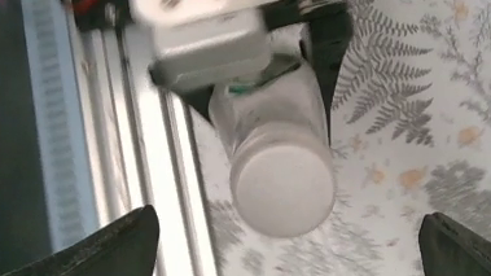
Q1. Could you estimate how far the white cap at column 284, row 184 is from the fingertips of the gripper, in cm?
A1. Roughly 4 cm.

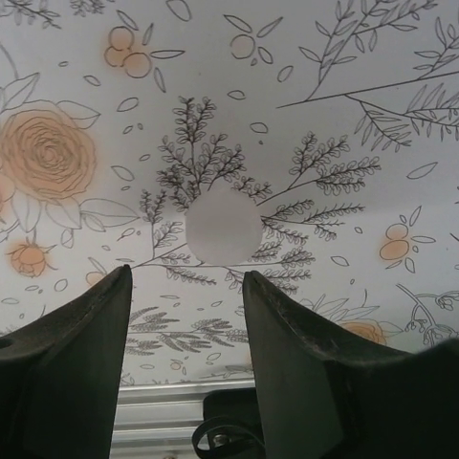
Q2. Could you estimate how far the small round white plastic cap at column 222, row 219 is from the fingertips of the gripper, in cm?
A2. Roughly 3 cm.

